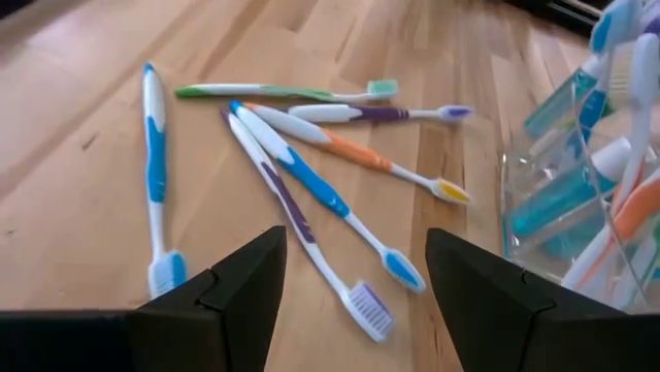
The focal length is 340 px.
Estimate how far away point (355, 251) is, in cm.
21.4
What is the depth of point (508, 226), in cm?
26.1
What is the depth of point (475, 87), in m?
0.372
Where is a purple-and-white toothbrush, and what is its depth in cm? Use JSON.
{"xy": [315, 113], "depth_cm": 26.4}
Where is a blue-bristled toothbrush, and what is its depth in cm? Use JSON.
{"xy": [397, 265], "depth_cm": 20.7}
